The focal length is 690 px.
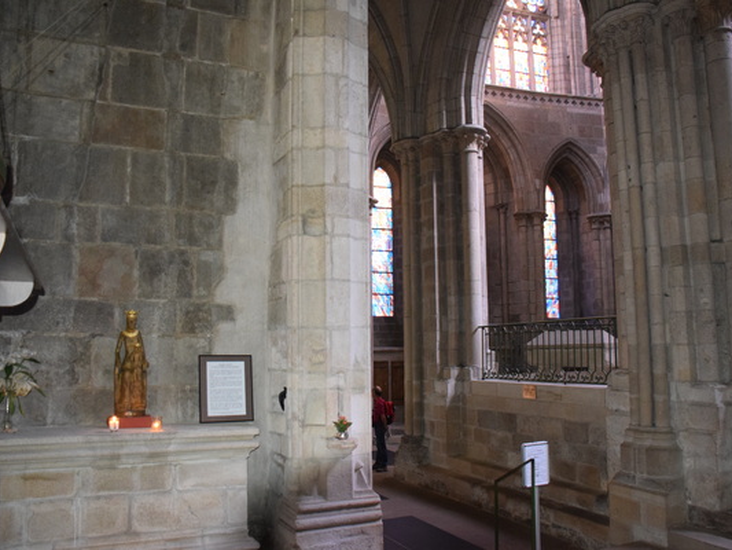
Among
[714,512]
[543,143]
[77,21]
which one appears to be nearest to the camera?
[77,21]

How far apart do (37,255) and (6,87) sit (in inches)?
51.2

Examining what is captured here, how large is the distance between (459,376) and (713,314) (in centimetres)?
509

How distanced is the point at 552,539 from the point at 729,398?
2893 mm

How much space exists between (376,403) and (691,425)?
6050mm

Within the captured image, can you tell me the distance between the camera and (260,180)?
597 cm

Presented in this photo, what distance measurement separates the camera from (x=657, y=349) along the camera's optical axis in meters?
7.32

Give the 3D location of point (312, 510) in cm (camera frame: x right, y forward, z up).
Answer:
(-37, 480, -163)

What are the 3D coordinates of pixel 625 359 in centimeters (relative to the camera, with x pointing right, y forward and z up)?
(294, 775, -96)

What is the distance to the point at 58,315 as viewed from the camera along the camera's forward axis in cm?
530

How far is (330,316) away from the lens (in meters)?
5.04

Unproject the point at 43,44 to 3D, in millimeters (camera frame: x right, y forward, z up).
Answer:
(-2538, 5479, 1809)

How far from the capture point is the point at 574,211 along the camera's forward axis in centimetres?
2040

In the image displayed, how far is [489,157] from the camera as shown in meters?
19.6

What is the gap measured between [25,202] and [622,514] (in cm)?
645

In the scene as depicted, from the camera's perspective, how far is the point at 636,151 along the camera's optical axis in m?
7.67

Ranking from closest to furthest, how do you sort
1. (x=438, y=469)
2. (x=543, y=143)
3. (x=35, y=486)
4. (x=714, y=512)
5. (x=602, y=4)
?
(x=35, y=486) → (x=714, y=512) → (x=602, y=4) → (x=438, y=469) → (x=543, y=143)

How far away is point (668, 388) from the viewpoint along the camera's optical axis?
7.25 meters

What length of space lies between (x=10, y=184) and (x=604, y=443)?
7.01 metres

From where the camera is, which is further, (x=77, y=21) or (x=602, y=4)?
(x=602, y=4)

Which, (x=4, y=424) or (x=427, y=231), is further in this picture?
(x=427, y=231)

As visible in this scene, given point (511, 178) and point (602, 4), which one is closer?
point (602, 4)

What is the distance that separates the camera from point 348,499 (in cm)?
494
